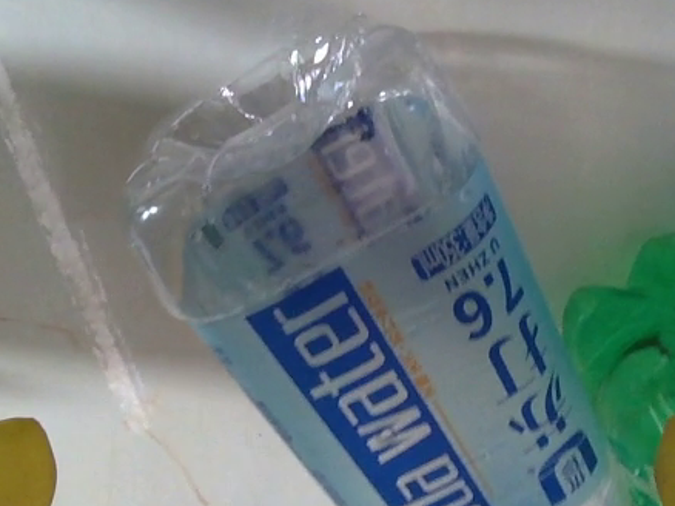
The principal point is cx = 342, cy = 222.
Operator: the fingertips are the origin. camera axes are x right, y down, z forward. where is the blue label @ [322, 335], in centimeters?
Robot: (-0.5, -1.8, -0.4)
